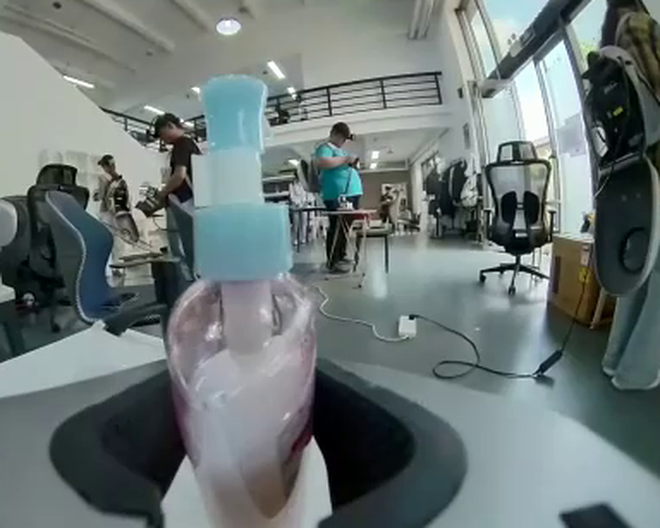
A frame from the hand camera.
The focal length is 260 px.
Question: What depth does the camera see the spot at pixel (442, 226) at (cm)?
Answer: The spot at pixel (442, 226) sits about 513.0 cm away.

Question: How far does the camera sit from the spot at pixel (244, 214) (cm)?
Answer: About 5.7 cm.

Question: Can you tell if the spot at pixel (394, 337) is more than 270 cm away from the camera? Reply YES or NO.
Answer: NO.

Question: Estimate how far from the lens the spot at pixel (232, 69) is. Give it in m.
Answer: Approximately 5.077 m.

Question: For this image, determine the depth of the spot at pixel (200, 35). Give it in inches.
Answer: 176.2 in.

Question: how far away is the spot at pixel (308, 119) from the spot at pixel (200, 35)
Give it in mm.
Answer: It's about 3749 mm.

